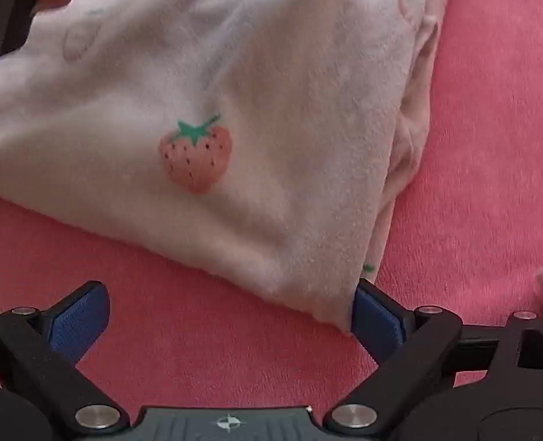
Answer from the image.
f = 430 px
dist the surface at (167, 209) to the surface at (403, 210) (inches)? around 3.7 inches
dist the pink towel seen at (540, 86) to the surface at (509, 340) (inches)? around 5.3 inches
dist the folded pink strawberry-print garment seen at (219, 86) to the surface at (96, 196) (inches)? around 3.0 inches
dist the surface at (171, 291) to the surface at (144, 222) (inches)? around 1.2 inches
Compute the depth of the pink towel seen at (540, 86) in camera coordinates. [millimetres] around 160 millimetres
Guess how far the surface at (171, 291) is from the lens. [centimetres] around 17.4 centimetres
